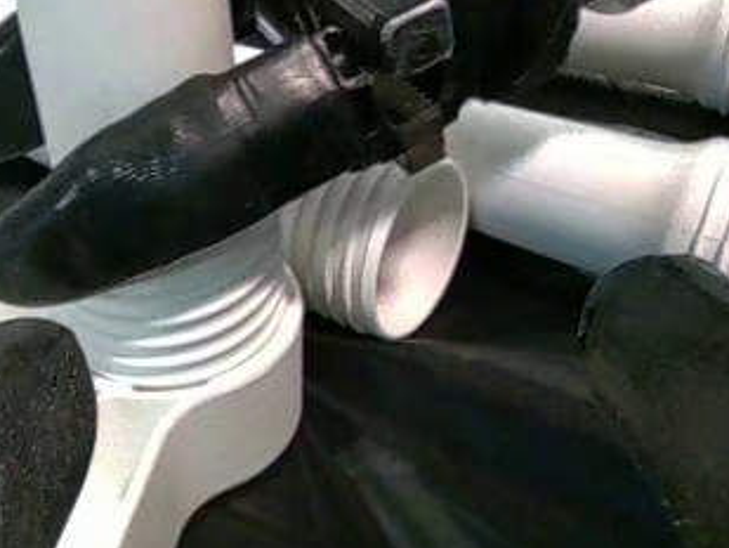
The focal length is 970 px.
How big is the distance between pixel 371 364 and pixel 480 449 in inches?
1.40

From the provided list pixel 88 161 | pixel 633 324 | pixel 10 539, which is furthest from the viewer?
pixel 88 161

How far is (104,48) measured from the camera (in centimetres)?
15.3

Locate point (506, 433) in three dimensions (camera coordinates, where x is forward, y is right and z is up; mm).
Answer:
(230, 32, -37)

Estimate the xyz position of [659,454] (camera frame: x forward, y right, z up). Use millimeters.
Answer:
(96, 28, -17)

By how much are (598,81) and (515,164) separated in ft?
0.34

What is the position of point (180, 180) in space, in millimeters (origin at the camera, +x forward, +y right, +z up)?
(153, -30, 15)

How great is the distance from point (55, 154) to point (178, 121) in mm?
31

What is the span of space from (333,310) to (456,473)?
51 mm

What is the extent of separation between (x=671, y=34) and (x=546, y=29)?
15.3cm

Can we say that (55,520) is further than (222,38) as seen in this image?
No

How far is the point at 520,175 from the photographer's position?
258 mm

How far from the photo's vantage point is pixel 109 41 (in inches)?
6.02

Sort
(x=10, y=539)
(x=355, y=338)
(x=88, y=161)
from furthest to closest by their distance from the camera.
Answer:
(x=355, y=338), (x=88, y=161), (x=10, y=539)

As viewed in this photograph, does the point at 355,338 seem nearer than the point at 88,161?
No

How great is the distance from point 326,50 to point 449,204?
95mm

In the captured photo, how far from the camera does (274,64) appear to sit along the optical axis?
15.9cm

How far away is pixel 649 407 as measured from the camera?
0.10 m

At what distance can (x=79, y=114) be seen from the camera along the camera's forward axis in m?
0.16

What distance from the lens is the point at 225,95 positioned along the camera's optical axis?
0.16 m

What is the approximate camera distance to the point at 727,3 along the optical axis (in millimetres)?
308

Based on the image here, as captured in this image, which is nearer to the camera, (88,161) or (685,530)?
(685,530)

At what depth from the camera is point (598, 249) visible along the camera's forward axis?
9.95 inches
